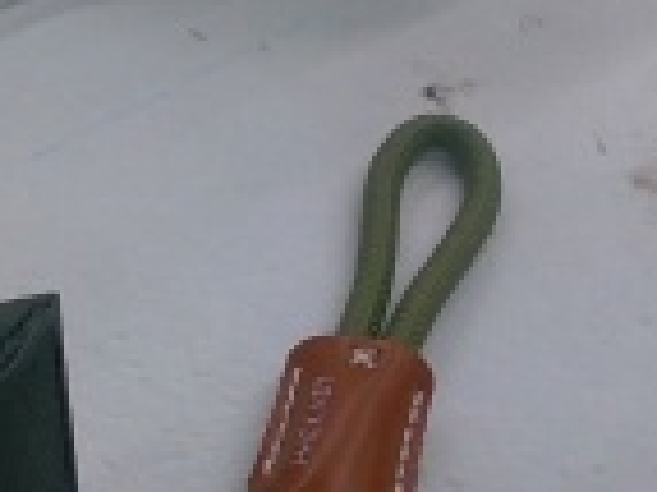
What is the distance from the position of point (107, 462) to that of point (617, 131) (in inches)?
5.28

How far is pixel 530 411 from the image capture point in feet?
0.556

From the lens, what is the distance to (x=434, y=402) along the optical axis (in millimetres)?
170

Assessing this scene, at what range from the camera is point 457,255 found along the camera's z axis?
0.619 feet

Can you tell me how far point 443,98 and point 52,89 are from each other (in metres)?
0.087

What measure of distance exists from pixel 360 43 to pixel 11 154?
8.6 cm

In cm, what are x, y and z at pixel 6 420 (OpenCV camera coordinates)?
(-2.9, 1.6, 8.8)

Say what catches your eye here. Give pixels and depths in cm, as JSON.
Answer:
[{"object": "keychain", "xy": [342, 452], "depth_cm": 14.5}]

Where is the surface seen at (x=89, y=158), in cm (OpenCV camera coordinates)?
(-4.9, -1.8, 21.0)

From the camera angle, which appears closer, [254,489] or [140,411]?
[254,489]

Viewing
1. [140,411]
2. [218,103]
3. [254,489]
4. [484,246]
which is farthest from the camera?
[218,103]

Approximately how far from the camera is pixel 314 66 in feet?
0.775

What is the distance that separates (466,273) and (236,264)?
0.044 meters

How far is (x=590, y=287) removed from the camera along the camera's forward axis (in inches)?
7.50

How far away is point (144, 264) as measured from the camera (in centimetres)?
19.0

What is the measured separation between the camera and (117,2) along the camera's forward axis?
25.1cm

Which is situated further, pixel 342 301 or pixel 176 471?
pixel 342 301

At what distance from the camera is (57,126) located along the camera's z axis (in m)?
0.217
